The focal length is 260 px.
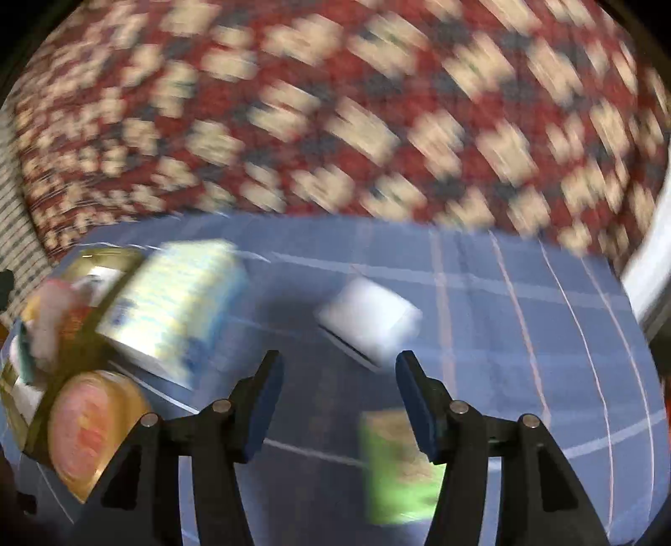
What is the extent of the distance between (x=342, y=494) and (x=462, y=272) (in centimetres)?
25.5

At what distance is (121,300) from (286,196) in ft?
0.822

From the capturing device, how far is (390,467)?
11.4 centimetres

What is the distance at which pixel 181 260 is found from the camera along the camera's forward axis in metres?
0.211

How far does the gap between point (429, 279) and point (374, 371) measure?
5.05 inches

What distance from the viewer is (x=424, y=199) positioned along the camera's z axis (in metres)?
0.307

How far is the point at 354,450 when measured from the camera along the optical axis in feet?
0.490

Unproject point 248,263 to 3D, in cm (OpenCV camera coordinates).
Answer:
(-10.6, -3.1, 28.8)

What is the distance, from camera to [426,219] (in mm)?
327

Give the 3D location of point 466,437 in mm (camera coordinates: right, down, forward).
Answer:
(37, 43, 59)

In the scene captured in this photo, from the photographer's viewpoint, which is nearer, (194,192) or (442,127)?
(442,127)

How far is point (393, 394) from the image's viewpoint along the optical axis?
17.8cm

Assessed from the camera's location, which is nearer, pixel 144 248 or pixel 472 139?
pixel 472 139

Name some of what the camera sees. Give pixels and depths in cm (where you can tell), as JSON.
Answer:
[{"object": "pale tissue pack", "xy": [176, 307], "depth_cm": 17.0}, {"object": "white soft block", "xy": [369, 326], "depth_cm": 19.4}, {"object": "gold-rimmed tray", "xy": [13, 395]}, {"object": "blue checked counter", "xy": [524, 336], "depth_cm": 20.8}, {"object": "green packet", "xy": [399, 462], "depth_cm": 11.4}]

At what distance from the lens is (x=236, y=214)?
370 mm

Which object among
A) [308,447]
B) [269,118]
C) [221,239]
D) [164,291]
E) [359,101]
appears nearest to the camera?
[308,447]

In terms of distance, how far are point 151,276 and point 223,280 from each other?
3.03 inches

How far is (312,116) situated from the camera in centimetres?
24.7
